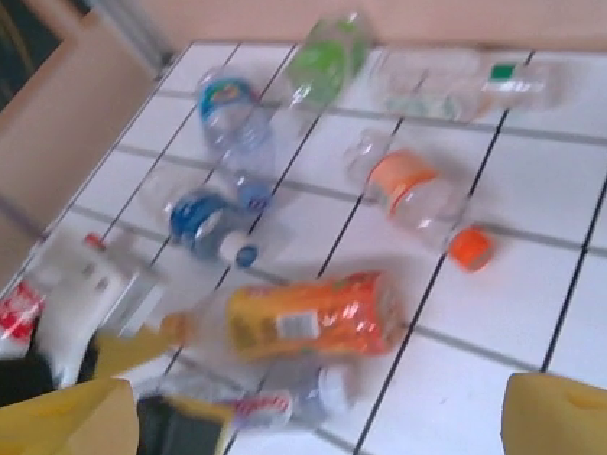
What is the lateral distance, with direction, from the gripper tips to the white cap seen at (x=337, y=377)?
2.0 centimeters right
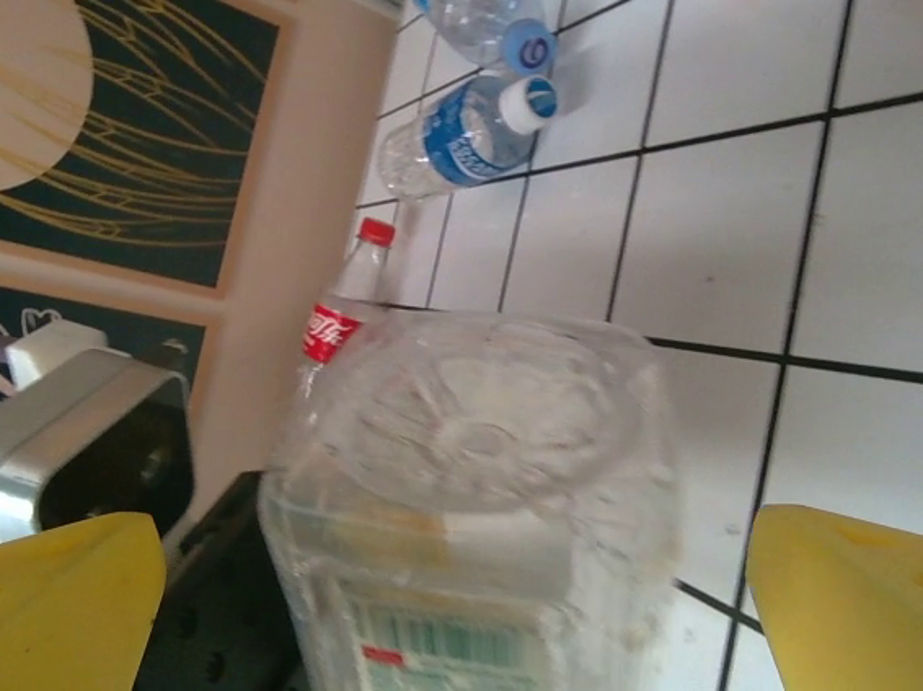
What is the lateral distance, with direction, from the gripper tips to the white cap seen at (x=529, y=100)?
4.9 centimeters right
